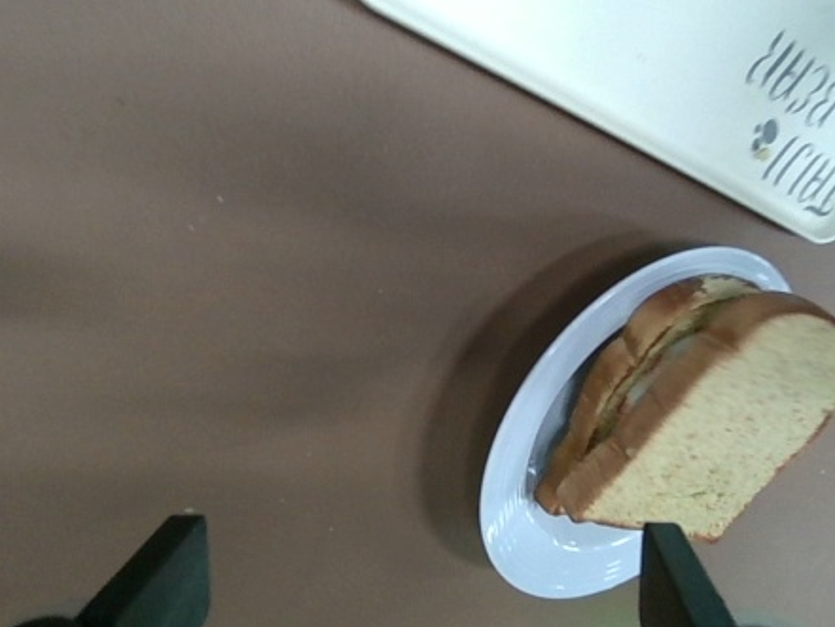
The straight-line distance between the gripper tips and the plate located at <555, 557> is 0.264 metres.
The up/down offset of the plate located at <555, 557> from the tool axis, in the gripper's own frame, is 0.112 metres down.
